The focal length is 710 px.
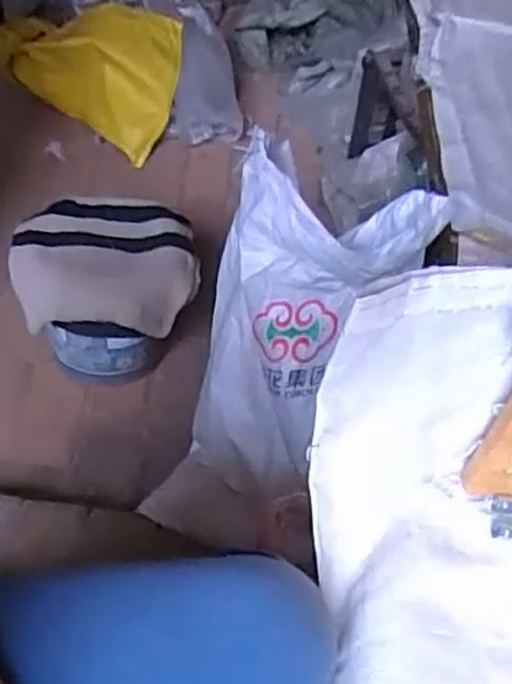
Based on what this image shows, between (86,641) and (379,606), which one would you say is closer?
(86,641)

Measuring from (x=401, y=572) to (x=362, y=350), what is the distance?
0.156 metres

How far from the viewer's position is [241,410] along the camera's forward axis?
107.9 centimetres

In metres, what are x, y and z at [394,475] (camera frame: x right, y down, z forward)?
(0.098, 0.100, 0.540)

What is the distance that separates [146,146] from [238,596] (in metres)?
1.427

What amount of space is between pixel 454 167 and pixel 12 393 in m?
0.848

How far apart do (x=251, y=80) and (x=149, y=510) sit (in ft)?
3.957

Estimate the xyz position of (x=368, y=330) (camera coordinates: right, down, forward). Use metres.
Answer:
(0.066, -0.005, 0.457)

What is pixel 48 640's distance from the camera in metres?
0.391

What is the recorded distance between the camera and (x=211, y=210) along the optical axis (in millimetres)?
1889

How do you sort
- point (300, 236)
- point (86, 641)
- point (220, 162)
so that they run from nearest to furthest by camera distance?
1. point (86, 641)
2. point (300, 236)
3. point (220, 162)

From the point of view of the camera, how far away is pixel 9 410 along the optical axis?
1.314 m

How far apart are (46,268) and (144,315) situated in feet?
0.593

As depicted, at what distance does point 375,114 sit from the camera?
5.556 ft

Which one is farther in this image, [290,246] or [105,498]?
[105,498]

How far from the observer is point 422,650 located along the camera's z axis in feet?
1.504

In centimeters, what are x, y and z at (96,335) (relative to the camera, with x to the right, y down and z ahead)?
(-27.6, -1.0, 120.0)

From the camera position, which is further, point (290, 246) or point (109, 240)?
point (109, 240)

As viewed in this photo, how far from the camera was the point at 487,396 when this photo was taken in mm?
514

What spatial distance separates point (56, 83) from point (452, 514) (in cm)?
134.5

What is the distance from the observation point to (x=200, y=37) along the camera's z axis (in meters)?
1.687

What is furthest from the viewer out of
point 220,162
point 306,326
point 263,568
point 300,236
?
point 220,162

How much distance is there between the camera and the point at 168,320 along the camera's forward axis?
1.176 metres
